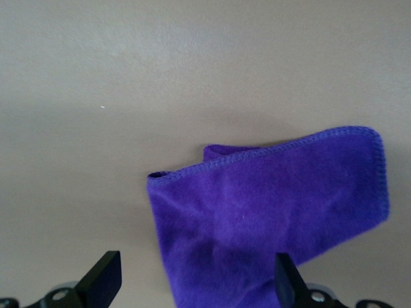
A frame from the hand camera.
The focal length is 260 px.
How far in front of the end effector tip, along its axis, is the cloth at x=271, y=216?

About 0.023 m.

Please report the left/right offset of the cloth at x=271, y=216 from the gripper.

0.048 m to the right.

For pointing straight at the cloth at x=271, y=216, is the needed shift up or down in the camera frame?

Up.

